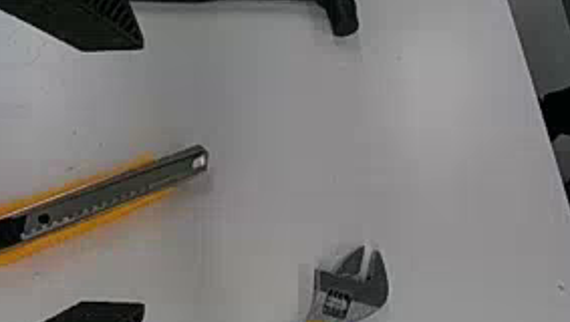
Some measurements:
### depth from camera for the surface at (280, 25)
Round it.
0.35 meters, roughly.

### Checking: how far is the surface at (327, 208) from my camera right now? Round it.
Depth: 0.31 meters.

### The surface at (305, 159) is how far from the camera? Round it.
About 0.32 meters from the camera.

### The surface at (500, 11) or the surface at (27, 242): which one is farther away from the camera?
The surface at (500, 11).

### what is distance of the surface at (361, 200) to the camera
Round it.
Approximately 0.32 meters.

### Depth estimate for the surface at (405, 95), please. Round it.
The depth is 0.36 meters.

